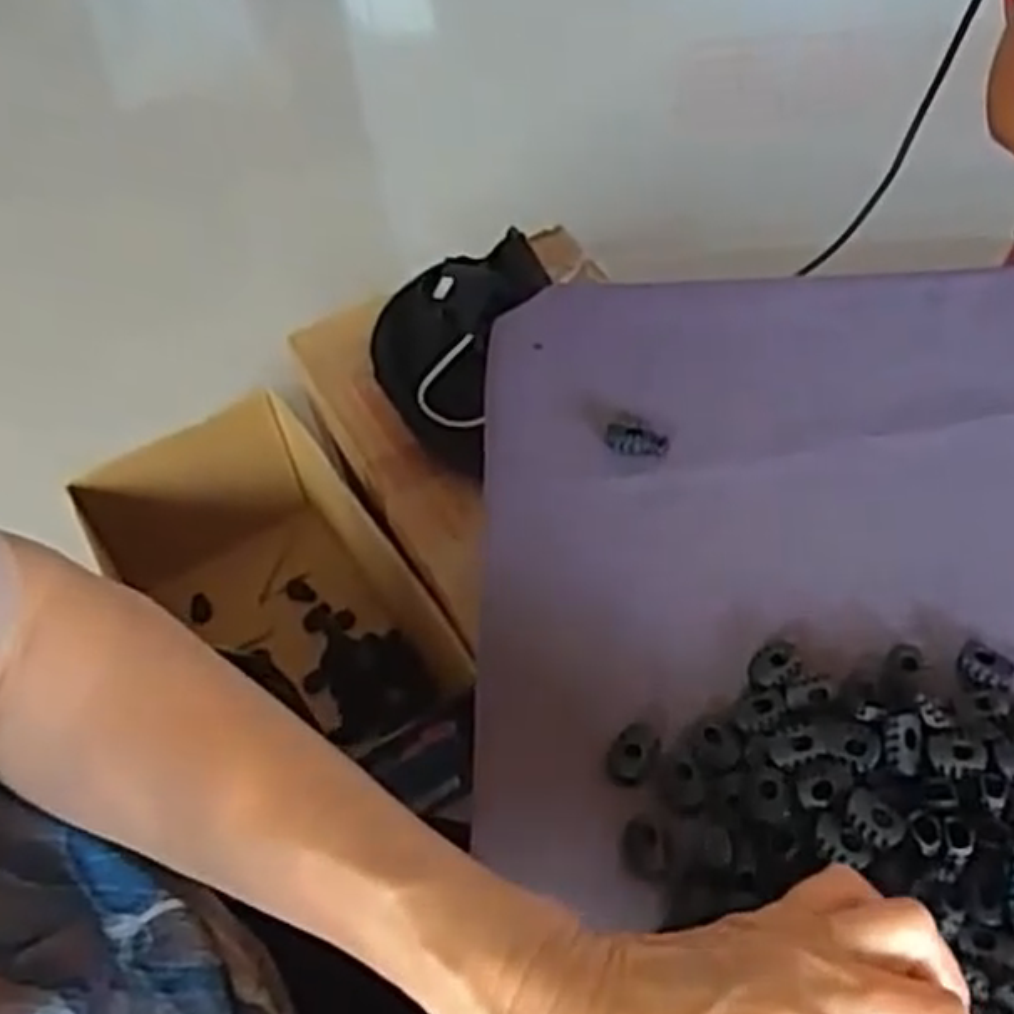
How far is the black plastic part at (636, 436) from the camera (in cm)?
51.8
